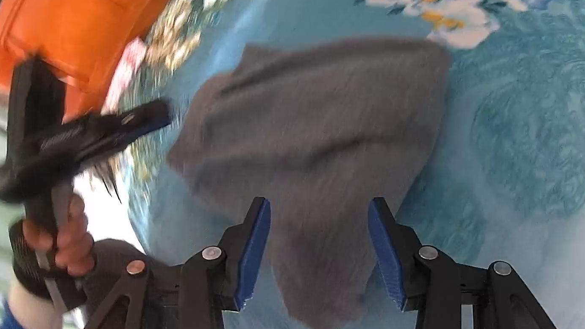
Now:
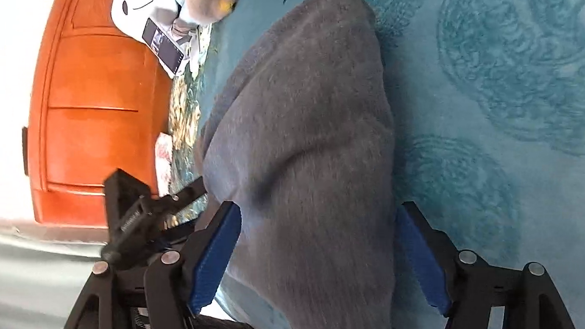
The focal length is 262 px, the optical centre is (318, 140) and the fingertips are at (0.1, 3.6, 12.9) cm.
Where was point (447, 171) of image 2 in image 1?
[446, 198]
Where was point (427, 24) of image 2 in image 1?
[473, 101]
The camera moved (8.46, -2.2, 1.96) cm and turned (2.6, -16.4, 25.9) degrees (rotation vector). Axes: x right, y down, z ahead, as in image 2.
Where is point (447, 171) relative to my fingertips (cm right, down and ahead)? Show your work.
Same point in image 1: (446, 198)
Lens distortion: too large to triangulate
Depth by eye ≈ 11.7 cm
Right of the camera ≈ 6.4 cm
Down from the camera ≈ 1.5 cm
From the fingertips = (right, down, depth) - fingertips = (6.4, 1.5, 11.7) - (0.1, 3.6, 12.9) = (6.3, -2.1, -1.2) cm
Is that point where the fingertips would close? no
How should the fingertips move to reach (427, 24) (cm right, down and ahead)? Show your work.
Same point in image 1: (473, 101)
Lens distortion: too large to triangulate
Depth by eye ≈ 12.6 cm
Right of the camera ≈ 6.1 cm
Down from the camera ≈ -6.4 cm
From the fingertips = (right, down, depth) - fingertips = (6.1, -6.4, 12.6) - (0.1, 3.6, 12.9) = (6.0, -10.0, -0.3) cm
Is that point where the fingertips would close? no
